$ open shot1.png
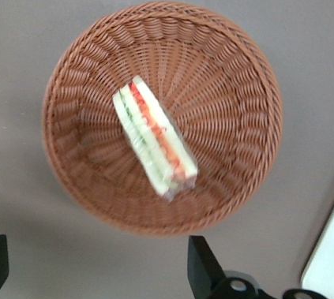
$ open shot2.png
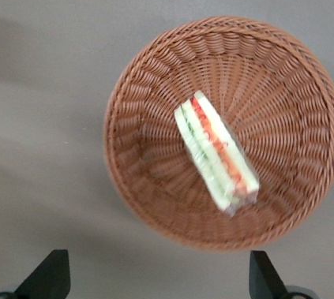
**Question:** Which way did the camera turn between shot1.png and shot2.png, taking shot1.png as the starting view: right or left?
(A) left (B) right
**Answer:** (A) left

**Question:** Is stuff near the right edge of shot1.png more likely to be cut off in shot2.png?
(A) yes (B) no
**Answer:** (A) yes

